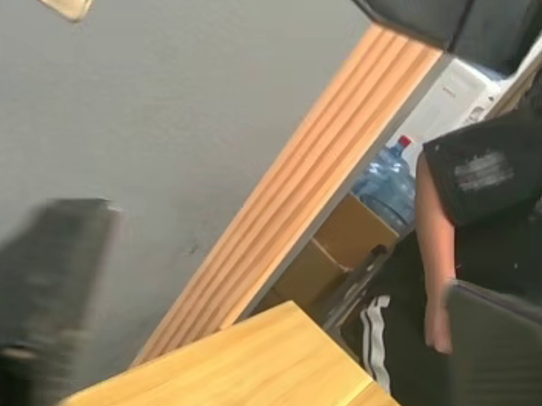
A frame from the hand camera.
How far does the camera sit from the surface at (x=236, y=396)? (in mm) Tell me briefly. Depth: 522 millimeters.
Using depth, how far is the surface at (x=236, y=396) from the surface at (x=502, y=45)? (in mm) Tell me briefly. Close to 417 millimeters.
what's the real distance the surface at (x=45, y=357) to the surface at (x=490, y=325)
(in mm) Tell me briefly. Approximately 65 millimeters.
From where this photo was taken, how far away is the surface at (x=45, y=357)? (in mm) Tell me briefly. Roughly 61 millimeters.
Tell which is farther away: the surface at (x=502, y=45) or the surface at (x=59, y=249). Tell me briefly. The surface at (x=502, y=45) is the farther one.
